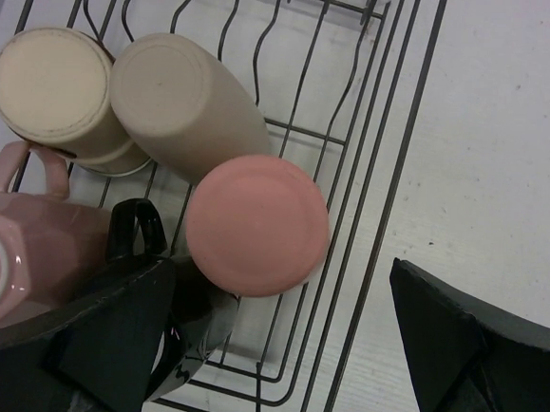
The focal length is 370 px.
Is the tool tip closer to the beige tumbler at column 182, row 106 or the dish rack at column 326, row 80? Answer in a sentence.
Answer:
The beige tumbler is nearest.
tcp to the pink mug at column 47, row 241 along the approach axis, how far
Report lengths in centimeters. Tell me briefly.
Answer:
Close to 3.5 centimetres.
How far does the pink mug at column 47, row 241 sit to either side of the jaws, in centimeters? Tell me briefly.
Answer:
Close to 11.5 centimetres left.
